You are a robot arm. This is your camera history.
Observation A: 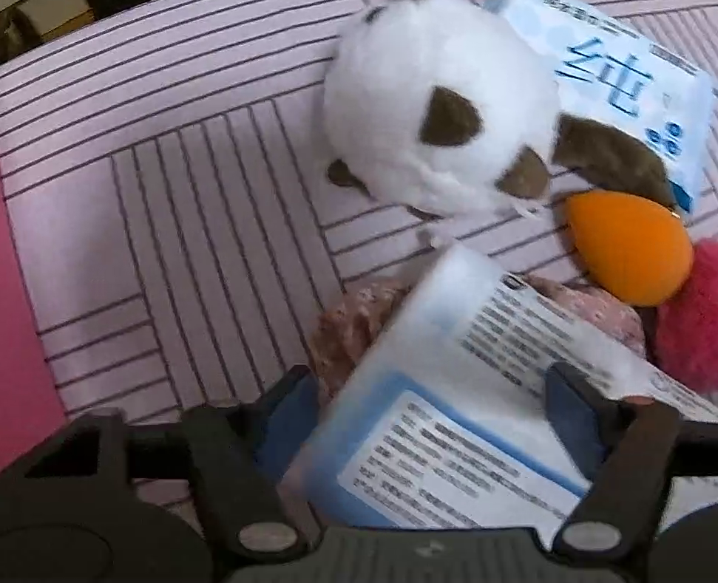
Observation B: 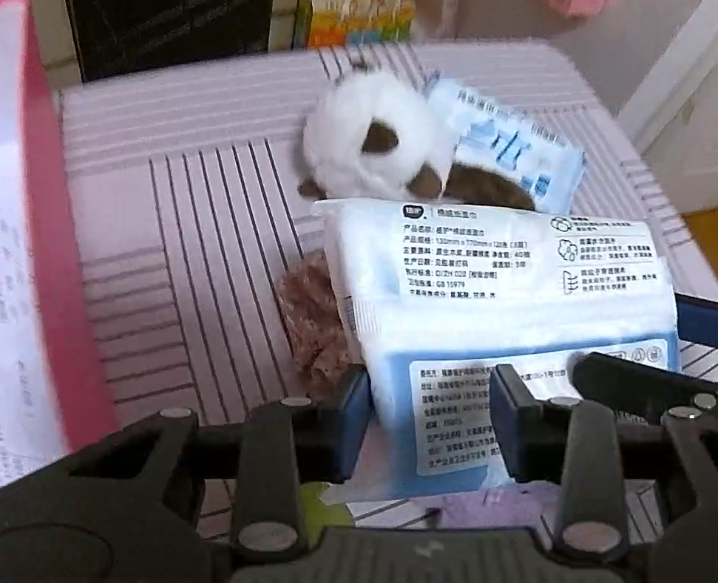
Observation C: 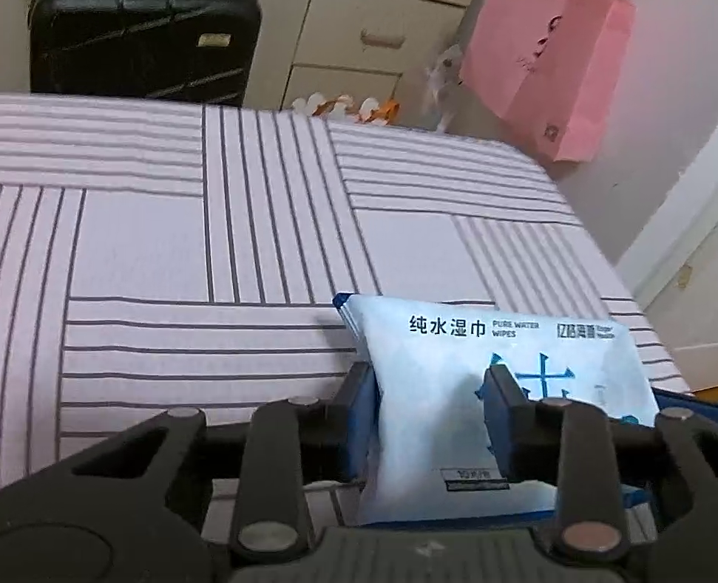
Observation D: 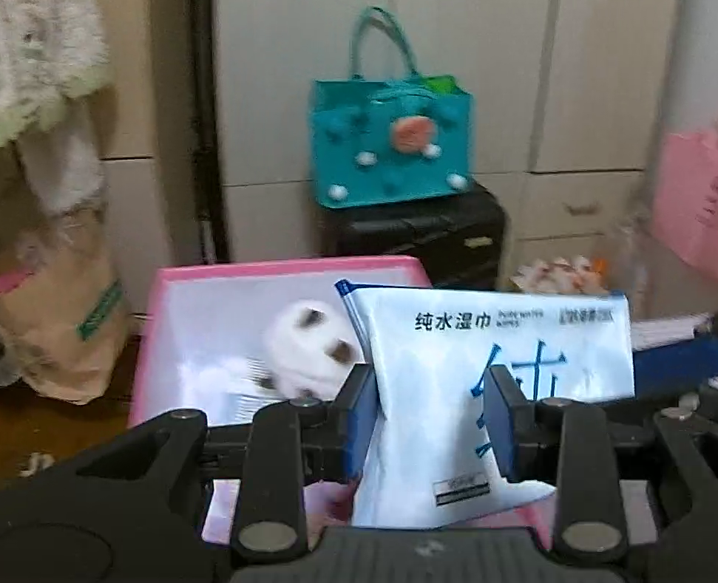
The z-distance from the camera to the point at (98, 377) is 109.9 cm.
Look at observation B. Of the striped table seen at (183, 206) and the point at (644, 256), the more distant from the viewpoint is the striped table seen at (183, 206).
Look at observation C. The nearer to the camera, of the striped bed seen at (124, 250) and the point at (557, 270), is the striped bed seen at (124, 250).
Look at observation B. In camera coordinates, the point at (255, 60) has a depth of 35.1 cm.
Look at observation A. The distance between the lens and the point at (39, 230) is 19.4 cm.
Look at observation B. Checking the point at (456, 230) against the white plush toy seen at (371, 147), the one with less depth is the point at (456, 230).
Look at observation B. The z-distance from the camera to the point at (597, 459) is 7.8 cm.
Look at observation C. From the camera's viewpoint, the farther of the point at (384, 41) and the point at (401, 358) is the point at (384, 41).
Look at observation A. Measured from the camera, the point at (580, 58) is 21.1 cm away.
